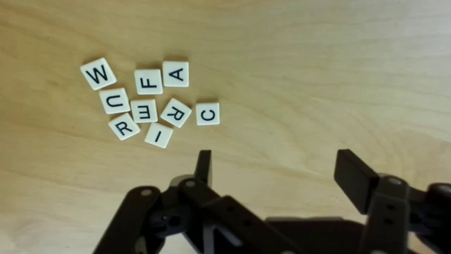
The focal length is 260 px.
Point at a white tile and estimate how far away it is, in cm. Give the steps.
Position in the image: (96, 70)
Endpoints: (87, 80), (110, 67)
Span in pixels = sqrt((110 - 87)^2 + (80 - 67)^2) = 26 px
Actual span ≈ 2.0 cm
Depth = focal length * actual span / span in pixels = 260 * 2.0 / 26 = 20.0 cm
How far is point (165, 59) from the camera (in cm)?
19.0
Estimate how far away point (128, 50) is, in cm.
18.5
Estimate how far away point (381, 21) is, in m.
0.193
